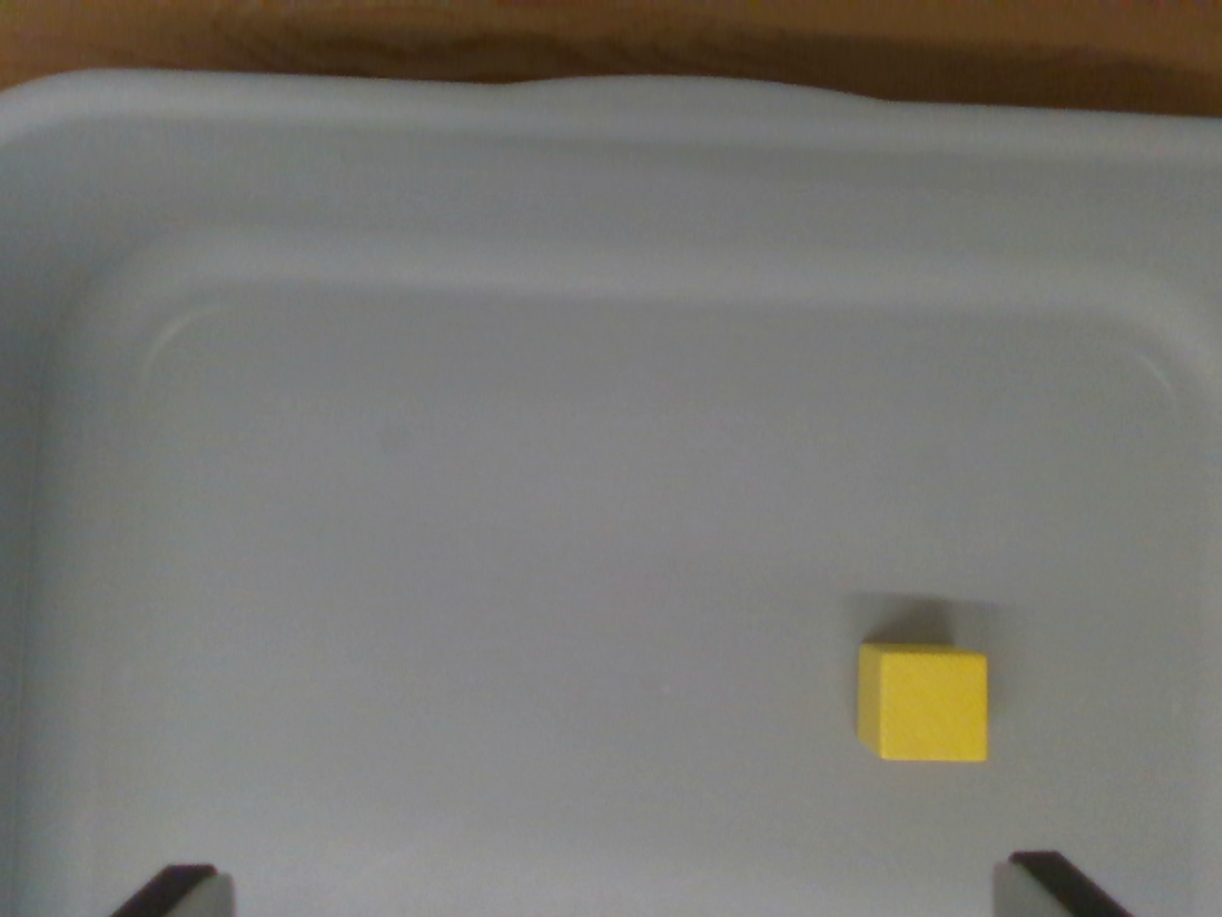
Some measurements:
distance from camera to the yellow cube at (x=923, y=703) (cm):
48
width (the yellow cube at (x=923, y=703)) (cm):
5
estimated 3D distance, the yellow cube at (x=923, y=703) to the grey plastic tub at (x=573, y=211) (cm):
26
